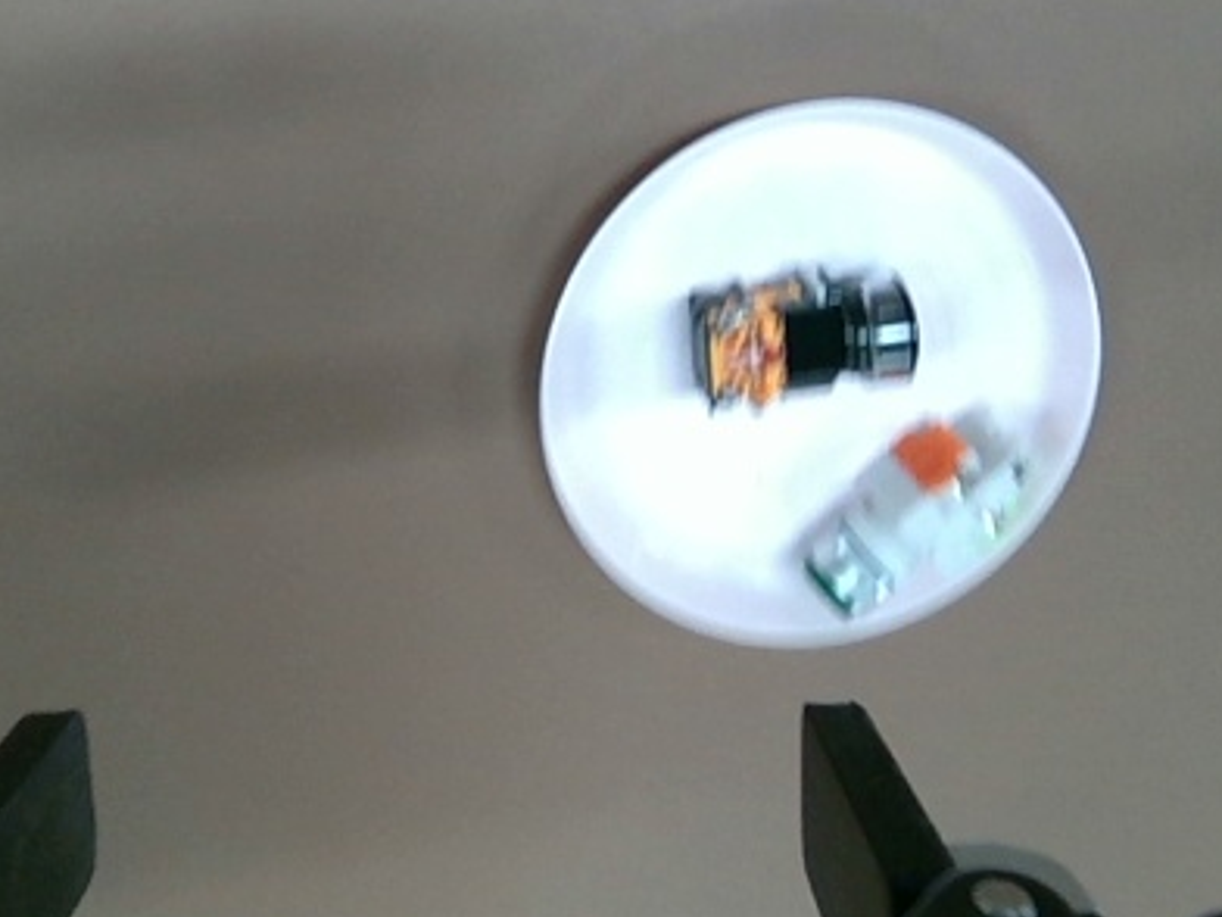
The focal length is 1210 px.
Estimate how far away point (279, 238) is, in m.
0.375
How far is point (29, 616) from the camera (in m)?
0.402
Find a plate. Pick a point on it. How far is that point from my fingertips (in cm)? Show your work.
Where the fingertips would meet: at (445, 728), depth: about 16.4 cm
Plate: at (699, 503), depth: about 41.1 cm
Ahead = object depth - fingertip depth = 41.1 - 16.4 = 24.7 cm
Right of the fingertips: about 7.0 cm
Down from the fingertips: about 1.3 cm
Total distance = sqrt(ahead^2 + right^2 + down^2) = sqrt(24.7^2 + 7.0^2 + 1.3^2) = 25.7 cm
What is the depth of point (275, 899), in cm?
44.3
